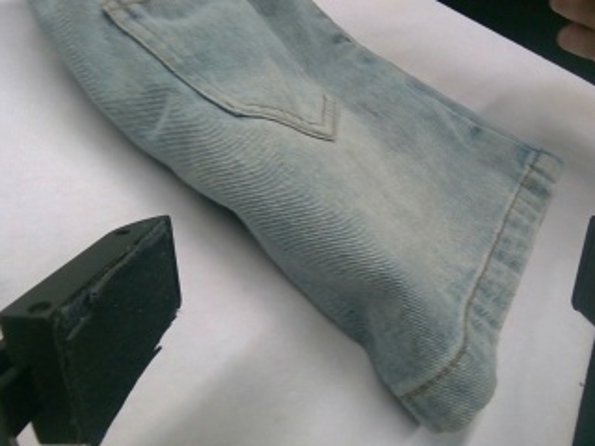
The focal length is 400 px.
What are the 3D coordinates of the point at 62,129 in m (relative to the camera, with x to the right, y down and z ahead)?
(-0.107, -0.043, 0.192)

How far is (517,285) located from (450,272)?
0.043 metres

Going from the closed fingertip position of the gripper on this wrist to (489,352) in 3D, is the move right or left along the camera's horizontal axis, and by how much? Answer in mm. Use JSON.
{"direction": "right", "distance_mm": 53}

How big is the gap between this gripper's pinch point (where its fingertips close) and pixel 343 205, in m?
0.043

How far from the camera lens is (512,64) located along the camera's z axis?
40.2cm

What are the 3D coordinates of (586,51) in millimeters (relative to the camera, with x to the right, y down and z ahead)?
(189, -113, 246)

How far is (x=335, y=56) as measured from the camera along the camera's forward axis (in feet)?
0.865

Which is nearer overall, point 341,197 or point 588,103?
point 341,197

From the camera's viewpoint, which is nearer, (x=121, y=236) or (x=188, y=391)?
(x=121, y=236)

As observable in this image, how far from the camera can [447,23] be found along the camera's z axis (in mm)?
437

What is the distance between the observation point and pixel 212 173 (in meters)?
0.158

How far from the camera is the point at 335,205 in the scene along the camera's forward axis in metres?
0.151

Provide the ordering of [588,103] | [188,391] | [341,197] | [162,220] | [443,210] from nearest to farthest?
[162,220]
[188,391]
[341,197]
[443,210]
[588,103]

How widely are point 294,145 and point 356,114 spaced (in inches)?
3.59

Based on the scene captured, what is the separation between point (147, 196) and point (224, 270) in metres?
0.049

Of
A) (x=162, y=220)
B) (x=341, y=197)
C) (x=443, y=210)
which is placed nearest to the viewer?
(x=162, y=220)

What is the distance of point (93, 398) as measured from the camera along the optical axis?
0.066m

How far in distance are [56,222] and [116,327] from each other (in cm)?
10.6

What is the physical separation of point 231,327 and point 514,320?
129 mm

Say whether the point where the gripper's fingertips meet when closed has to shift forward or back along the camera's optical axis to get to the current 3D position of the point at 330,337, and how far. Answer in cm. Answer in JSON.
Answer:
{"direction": "forward", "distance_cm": 4.1}

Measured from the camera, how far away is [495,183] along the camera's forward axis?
23.0 cm

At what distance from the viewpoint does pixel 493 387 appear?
0.456 ft

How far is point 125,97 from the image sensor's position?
175 mm

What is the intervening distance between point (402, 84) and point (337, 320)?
173 millimetres

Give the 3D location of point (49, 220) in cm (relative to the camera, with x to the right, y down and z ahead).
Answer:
(-9.3, -0.1, 15.9)

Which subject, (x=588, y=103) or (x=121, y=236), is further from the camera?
(x=588, y=103)

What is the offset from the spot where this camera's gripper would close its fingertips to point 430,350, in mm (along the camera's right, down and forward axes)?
(26, 38, 25)
